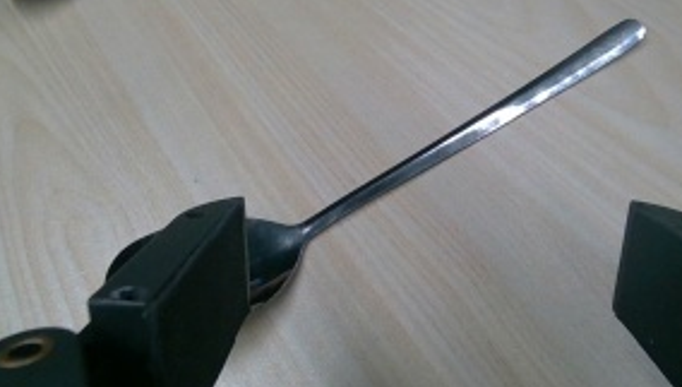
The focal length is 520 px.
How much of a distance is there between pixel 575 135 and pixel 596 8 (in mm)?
57

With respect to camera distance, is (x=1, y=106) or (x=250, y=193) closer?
(x=250, y=193)

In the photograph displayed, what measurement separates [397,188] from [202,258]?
0.301 feet

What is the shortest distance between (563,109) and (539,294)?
0.063 meters

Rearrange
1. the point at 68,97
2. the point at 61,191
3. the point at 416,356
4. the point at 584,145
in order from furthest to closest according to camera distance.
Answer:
the point at 68,97 > the point at 61,191 > the point at 584,145 > the point at 416,356

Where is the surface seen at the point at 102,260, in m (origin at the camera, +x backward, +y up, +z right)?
(-0.166, -0.021, -0.073)

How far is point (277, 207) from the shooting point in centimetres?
16.4

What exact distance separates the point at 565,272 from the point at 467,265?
27 millimetres

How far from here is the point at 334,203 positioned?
161mm

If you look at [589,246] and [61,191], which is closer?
[589,246]

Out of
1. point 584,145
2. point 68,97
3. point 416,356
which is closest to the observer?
point 416,356

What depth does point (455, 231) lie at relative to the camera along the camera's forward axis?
0.493 feet

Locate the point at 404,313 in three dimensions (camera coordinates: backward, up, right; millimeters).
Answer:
(-142, -33, 18)

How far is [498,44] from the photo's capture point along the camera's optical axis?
0.181 metres

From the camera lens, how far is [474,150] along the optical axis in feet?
0.533

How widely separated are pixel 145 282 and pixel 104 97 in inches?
5.95

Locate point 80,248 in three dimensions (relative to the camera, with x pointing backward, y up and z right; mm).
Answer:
(-169, -17, -81)

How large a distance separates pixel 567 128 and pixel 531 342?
2.73 inches

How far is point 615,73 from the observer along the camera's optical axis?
0.167 m

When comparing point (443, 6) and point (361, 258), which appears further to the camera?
point (443, 6)

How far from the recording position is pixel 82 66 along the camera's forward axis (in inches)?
8.22

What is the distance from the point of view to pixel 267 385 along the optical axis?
13.9 cm

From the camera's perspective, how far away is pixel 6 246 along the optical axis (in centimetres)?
17.4
